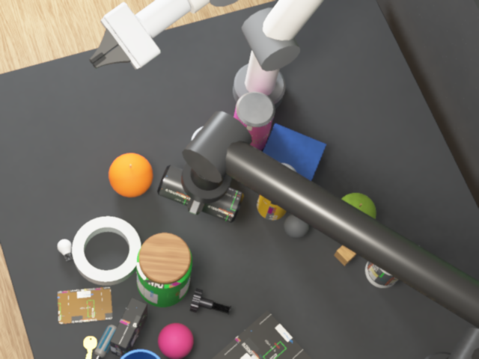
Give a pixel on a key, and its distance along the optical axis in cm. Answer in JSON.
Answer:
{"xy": [90, 345], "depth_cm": 145.4}

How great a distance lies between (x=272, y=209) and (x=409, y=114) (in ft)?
1.144

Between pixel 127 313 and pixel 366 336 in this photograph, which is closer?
pixel 127 313

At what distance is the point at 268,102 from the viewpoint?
1519mm

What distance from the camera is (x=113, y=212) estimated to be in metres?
1.547

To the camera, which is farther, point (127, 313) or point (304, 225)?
point (304, 225)

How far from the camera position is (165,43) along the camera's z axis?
168.4 centimetres

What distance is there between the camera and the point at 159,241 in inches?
54.61

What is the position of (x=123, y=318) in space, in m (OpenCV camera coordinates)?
(-0.178, 0.214, 1.390)

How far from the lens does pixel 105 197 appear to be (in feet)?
5.108

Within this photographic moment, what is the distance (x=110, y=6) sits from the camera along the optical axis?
8.055 ft

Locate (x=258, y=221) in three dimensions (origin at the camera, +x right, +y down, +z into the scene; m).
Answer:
(0.033, 0.072, 1.567)

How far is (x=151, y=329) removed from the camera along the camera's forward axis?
58.14 inches

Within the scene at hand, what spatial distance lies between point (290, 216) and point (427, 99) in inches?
17.26

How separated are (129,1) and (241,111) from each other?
3.513 ft

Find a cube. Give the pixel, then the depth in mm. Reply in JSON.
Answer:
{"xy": [344, 255], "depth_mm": 1530}

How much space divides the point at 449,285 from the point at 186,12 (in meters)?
0.545

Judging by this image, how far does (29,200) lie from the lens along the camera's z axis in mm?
1541

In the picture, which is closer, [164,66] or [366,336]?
[366,336]
